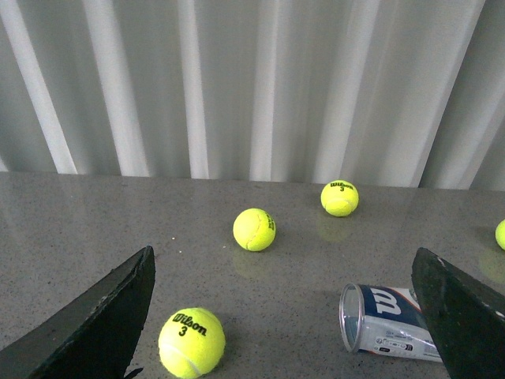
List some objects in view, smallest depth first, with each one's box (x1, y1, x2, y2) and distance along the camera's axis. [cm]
1. yellow tennis ball: [159, 308, 226, 379]; 30.7 cm
2. yellow tennis ball: [233, 208, 276, 251]; 48.1 cm
3. yellow tennis ball: [496, 220, 505, 250]; 54.7 cm
4. yellow tennis ball: [320, 180, 359, 216]; 57.7 cm

